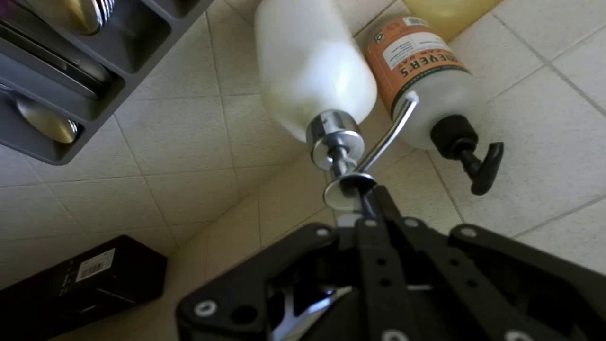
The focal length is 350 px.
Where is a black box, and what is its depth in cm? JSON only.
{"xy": [110, 278], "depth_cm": 45.2}
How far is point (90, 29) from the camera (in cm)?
23.2
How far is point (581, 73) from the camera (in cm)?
24.4
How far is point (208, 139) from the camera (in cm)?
38.8
